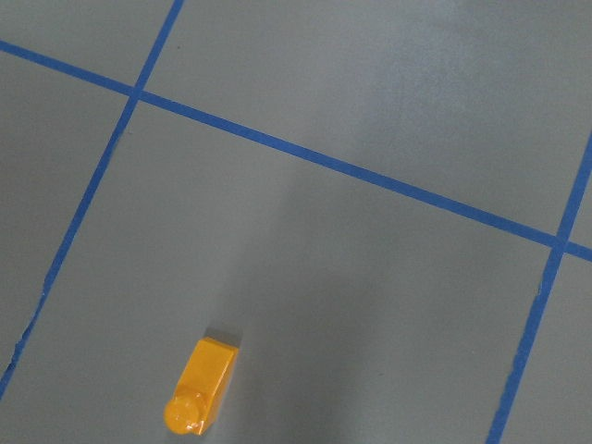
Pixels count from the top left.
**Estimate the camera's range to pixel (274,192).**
About 38.6 centimetres

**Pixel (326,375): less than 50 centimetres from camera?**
Yep

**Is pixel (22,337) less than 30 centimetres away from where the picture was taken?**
Nope

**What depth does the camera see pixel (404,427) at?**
About 34.8 centimetres

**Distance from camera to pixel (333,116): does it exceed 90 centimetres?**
Nope

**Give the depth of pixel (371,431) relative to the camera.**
About 35.0 centimetres

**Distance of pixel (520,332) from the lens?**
About 35.0 centimetres

